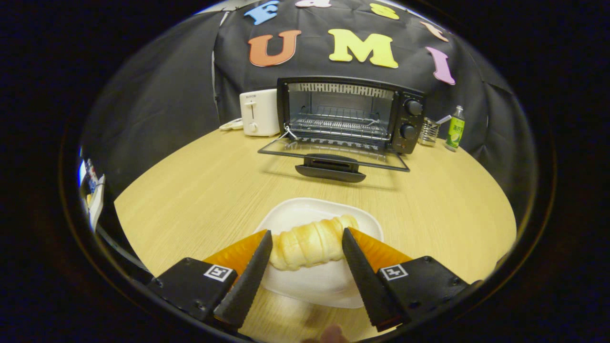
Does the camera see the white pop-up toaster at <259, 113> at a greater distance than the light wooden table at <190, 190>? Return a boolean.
True
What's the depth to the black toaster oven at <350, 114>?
Approximately 48.7 centimeters.
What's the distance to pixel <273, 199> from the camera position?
Approximately 20.9 centimeters.
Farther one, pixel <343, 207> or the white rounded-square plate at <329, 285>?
Pixel <343, 207>.
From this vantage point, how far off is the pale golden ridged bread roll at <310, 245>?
Approximately 11.9 centimeters.
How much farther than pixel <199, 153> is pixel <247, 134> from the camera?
Approximately 8.2 centimeters.
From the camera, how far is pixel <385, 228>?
Approximately 16.3 centimeters.
